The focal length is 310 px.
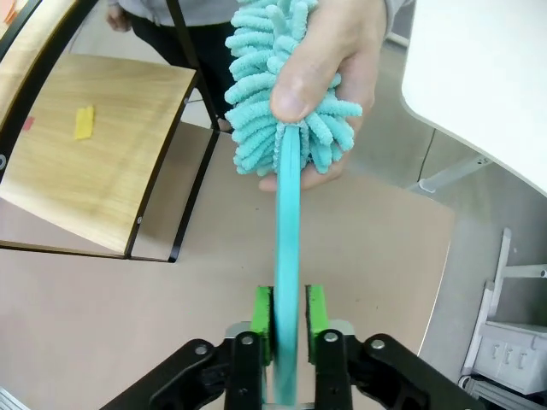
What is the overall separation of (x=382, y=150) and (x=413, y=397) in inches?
56.13

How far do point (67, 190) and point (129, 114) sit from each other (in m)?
0.102

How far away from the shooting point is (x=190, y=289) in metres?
0.413

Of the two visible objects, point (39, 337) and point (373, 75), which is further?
point (39, 337)

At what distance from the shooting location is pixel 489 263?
1.298 m

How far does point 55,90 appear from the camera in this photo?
286mm

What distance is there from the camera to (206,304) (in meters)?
0.410

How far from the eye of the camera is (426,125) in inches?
55.15

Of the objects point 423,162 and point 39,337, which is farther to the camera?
point 423,162

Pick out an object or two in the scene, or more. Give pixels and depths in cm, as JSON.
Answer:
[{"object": "duster", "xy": [287, 248], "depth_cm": 12.8}]

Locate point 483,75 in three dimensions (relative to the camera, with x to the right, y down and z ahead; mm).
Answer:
(443, -287, 493)

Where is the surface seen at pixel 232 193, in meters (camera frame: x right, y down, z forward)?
(-0.056, -0.027, 0.435)

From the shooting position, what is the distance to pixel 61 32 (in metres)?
0.105

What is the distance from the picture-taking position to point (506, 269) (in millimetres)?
1249

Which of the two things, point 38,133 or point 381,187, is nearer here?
point 38,133

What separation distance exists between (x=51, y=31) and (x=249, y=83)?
0.337 ft

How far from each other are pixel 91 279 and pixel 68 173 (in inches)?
8.26

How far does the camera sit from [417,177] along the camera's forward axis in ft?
4.450
